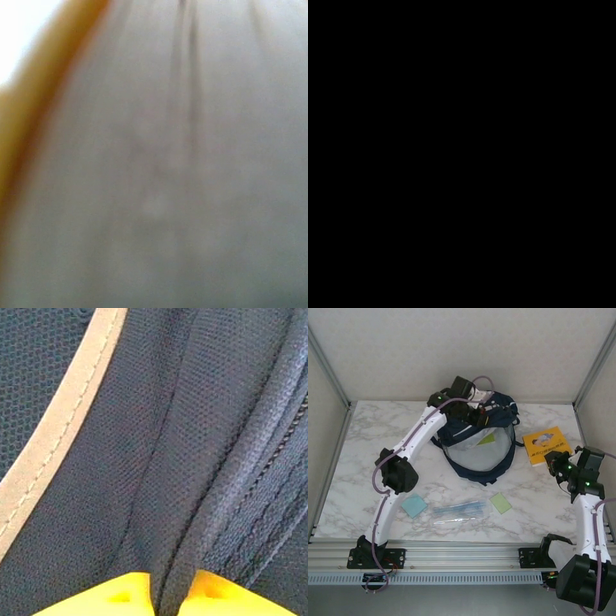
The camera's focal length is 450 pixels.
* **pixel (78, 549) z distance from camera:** 113 mm.
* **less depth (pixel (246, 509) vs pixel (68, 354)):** Pixel (246, 509).
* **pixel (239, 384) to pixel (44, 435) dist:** 56 mm.
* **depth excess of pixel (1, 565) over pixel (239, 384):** 32 mm.
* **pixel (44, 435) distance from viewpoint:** 116 mm.
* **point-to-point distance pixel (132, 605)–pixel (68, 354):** 74 mm.
